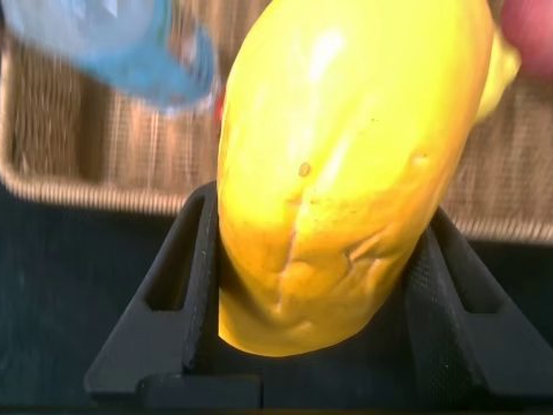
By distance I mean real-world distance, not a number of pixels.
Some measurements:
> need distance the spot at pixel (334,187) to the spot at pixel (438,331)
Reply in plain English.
Measured in 3D, the distance from the spot at pixel (334,187) to the spot at pixel (438,331) is 1.8 inches.
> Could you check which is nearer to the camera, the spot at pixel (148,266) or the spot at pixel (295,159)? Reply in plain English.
In the depth comparison of the spot at pixel (148,266) and the spot at pixel (295,159), the closer one is the spot at pixel (295,159).
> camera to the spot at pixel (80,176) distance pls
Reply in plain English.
The camera sees the spot at pixel (80,176) at a depth of 11.2 inches.
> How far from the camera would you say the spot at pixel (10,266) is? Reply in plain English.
The camera sees the spot at pixel (10,266) at a depth of 12.0 inches.
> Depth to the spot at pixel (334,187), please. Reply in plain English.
The spot at pixel (334,187) is at a depth of 3.3 inches.
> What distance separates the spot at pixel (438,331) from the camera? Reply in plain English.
From where the picture was taken, the spot at pixel (438,331) is about 3.6 inches away.
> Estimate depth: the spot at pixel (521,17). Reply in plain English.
By my estimate, the spot at pixel (521,17) is 8.0 inches from the camera.
